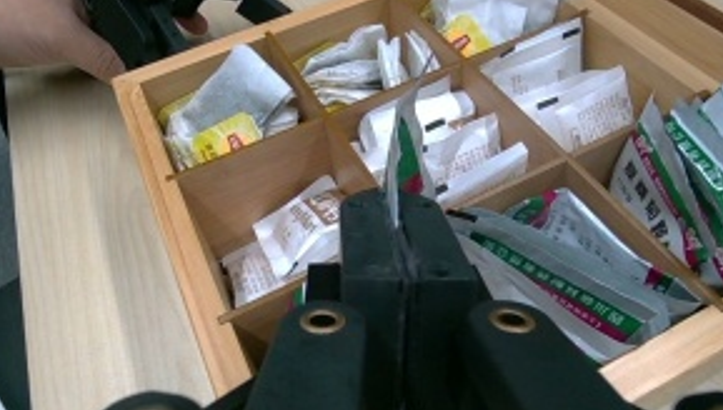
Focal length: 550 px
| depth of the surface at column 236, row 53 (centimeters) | 25.4 |
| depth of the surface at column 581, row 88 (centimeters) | 24.8 |
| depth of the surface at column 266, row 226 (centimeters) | 25.6 |
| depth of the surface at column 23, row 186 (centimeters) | 31.7 |
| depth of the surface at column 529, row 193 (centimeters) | 20.7 |
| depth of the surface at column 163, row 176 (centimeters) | 21.7 |
